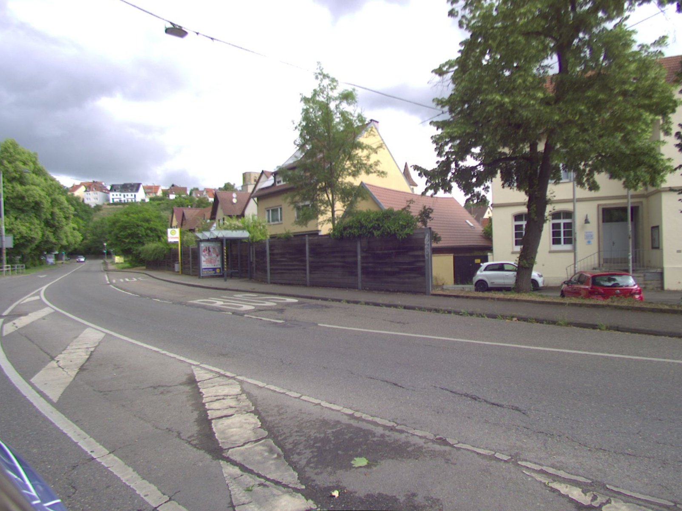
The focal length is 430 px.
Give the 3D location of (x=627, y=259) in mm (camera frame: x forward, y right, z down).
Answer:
(22587, 15541, 239)

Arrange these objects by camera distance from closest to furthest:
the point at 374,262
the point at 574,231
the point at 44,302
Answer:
the point at 374,262 < the point at 44,302 < the point at 574,231

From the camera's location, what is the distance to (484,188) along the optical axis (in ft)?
52.9

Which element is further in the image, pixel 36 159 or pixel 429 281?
pixel 36 159

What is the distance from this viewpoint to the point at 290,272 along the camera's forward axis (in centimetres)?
1857

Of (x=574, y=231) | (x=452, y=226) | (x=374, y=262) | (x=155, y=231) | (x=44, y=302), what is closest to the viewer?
(x=374, y=262)

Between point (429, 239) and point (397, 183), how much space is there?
27558mm

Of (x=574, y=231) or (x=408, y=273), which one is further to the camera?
(x=574, y=231)

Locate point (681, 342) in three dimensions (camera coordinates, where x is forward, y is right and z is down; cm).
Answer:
(662, 544, 134)

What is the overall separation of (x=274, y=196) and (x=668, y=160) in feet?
97.2

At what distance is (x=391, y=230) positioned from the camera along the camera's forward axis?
13.8m

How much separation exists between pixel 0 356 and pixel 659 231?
79.9ft

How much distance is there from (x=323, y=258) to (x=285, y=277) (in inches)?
105

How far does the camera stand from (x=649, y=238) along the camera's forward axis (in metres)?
21.4

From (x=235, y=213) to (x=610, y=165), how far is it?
49385 mm

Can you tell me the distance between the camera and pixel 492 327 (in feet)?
27.7

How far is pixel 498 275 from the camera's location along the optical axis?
22.1 m

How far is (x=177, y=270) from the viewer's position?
3247 centimetres

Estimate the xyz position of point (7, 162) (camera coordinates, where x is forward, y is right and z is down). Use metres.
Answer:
(50.88, -38.87, -10.59)

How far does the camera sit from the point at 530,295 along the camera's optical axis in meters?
11.7

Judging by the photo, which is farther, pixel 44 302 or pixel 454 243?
pixel 454 243

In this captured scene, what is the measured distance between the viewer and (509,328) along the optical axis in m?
8.26

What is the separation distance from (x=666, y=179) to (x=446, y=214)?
21937 millimetres
